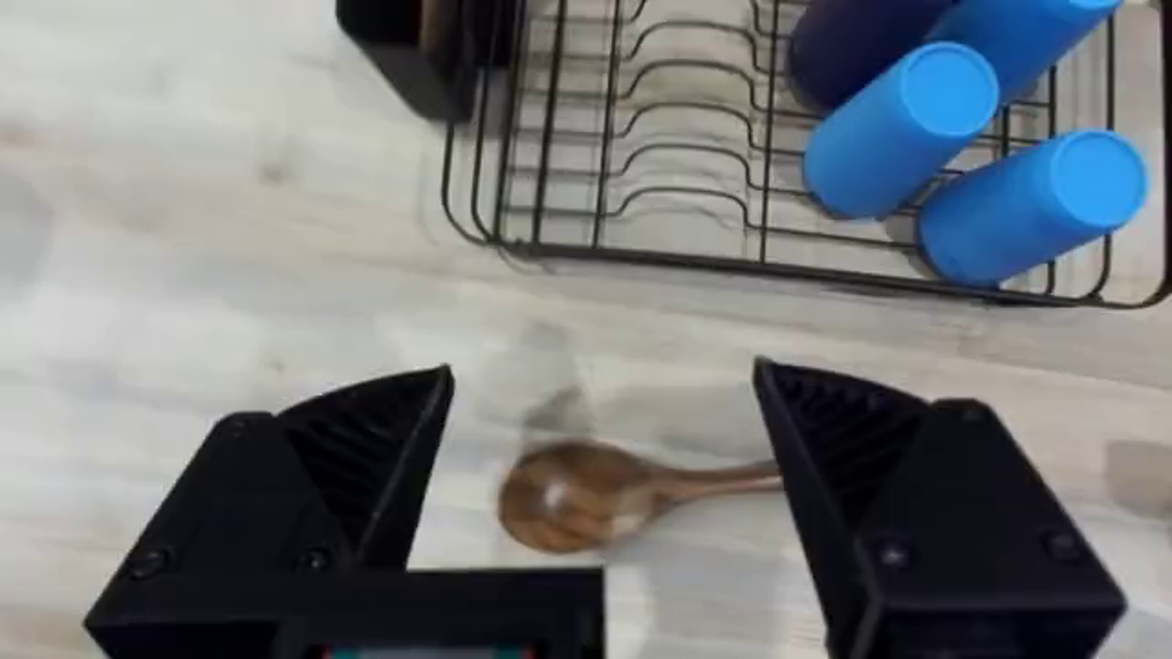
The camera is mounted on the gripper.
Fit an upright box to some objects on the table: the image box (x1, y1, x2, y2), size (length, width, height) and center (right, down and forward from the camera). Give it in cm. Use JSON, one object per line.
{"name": "wooden spoon", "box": [498, 441, 782, 553], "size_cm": [17.0, 6.5, 2.0], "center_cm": [3.2, 9.4, 42.0]}

